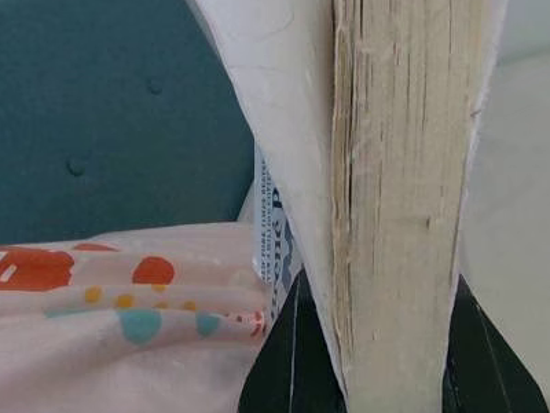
Prompt: Estimate the distance between the camera and point (x=387, y=58).
Response: 67 millimeters

Prompt: Tell me the distance from the viewpoint to point (x=329, y=280).
Response: 69 millimeters

Prompt: What's the length of the vector from point (x=329, y=280) to point (x=292, y=163)?
Response: 16 millimeters

Prompt: Let me know the depth of point (x=512, y=406).
Response: 64 millimeters

Prompt: Work out how far point (x=292, y=163) is from the camera's viewpoint.
Response: 71 millimeters

